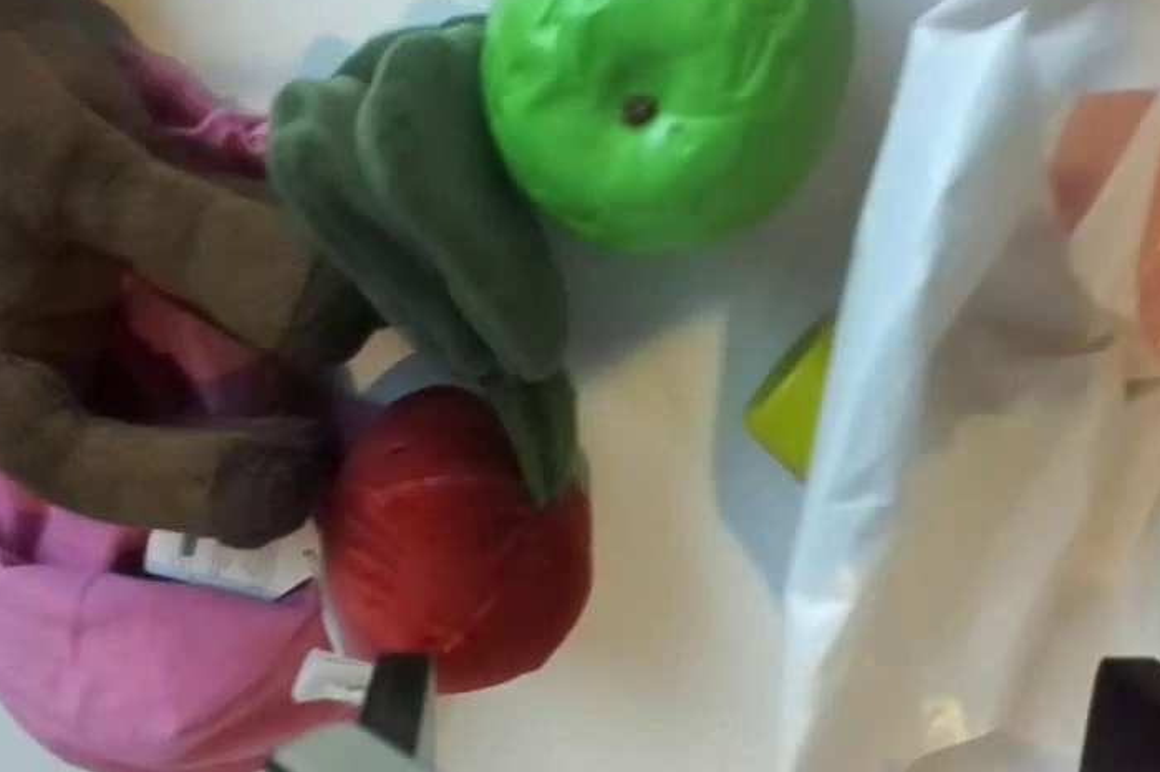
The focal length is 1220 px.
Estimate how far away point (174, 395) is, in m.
0.327
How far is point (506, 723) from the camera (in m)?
0.431
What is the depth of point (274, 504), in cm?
30.4
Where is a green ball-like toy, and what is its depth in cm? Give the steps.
Pixel: (667, 53)
Edge pixels: (483, 86), (844, 86)
Span in the image = 844 - 483 = 361 px
Actual span ≈ 7.4 cm
Distance from the camera = focal length * actual span / span in the image = 1220 * 7.4 / 361 = 25.0 cm
